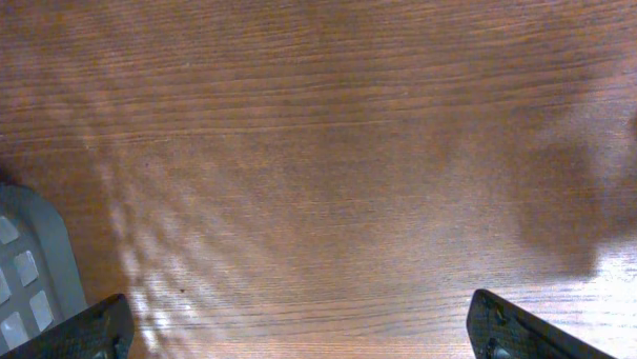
Q1. What distance is the grey basket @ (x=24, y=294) from the robot's fingertips?
A) 4.9 inches
B) 8.8 inches
C) 28.7 inches
D) 15.9 inches
A1. B

